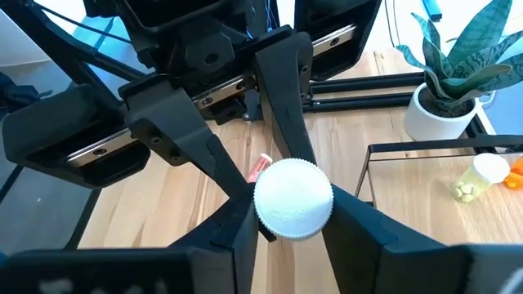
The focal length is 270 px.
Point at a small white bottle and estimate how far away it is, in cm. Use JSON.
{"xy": [487, 171], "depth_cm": 23.4}
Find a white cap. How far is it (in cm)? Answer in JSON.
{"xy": [292, 190], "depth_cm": 9.1}
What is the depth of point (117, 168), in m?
0.140
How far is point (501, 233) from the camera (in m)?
0.254
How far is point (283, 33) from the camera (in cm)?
12.5
